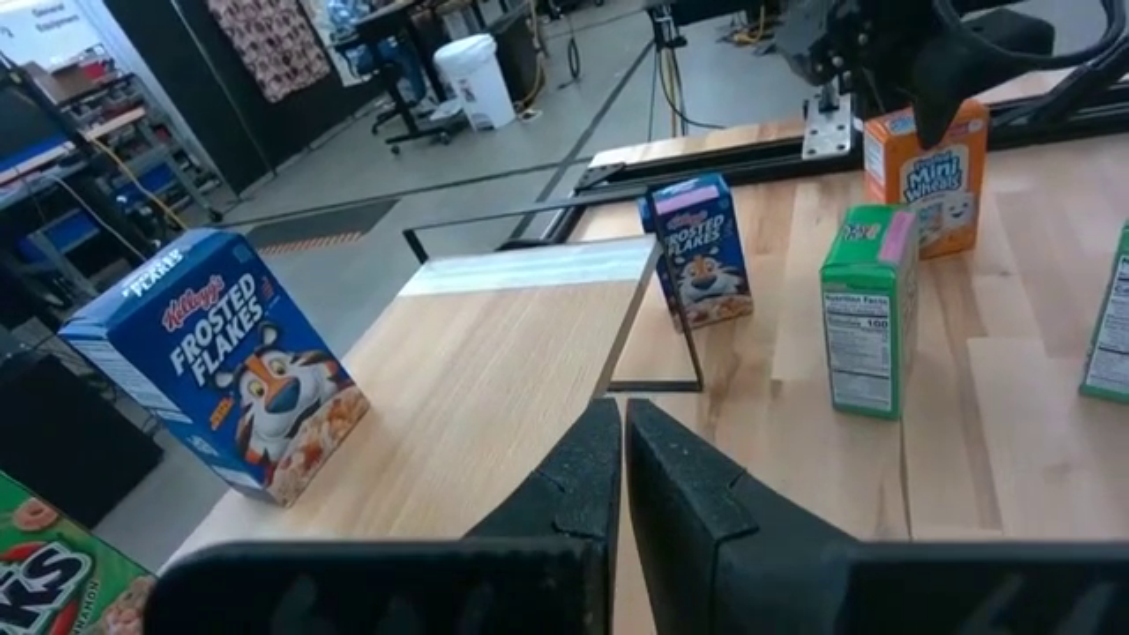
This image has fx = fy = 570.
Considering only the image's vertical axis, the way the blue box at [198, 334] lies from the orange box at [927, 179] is down.
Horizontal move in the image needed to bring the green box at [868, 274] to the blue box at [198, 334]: left.
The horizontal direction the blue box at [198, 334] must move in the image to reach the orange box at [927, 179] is right.
